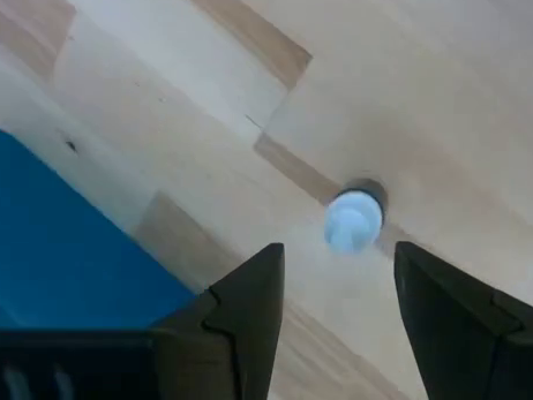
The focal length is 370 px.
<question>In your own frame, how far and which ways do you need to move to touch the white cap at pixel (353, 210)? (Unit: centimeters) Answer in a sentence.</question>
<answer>The arm brings its fingertips to the white cap at pixel (353, 210) by translating the gripper 0.4 centimeters right, 1.1 centimeters up and 1.4 centimeters forward.</answer>
